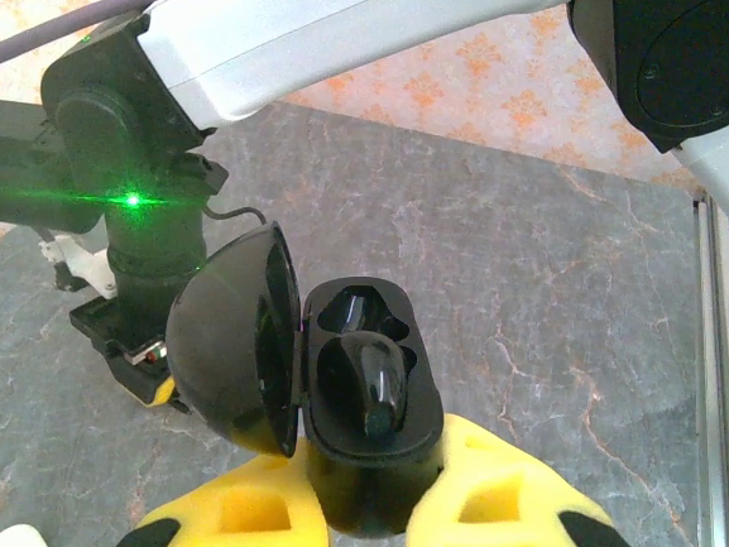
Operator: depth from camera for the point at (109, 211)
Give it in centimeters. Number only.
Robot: 27.6
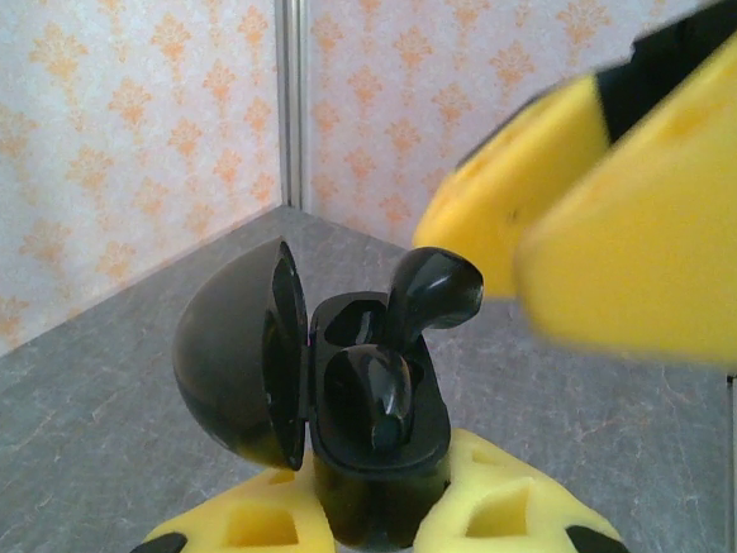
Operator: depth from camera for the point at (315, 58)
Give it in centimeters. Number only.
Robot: 77.5
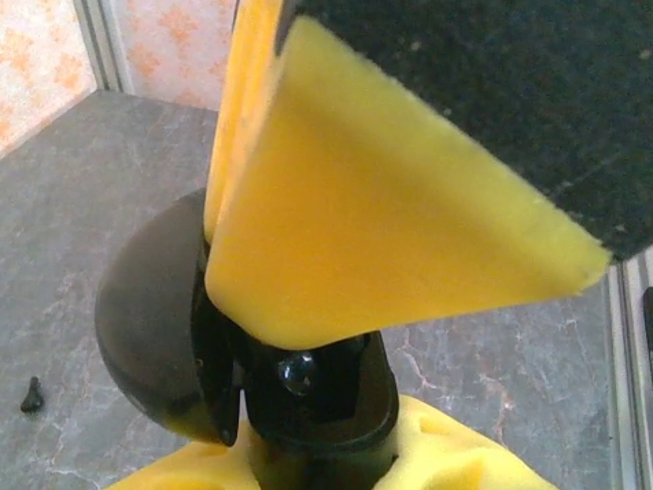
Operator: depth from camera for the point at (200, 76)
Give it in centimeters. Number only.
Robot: 78.5
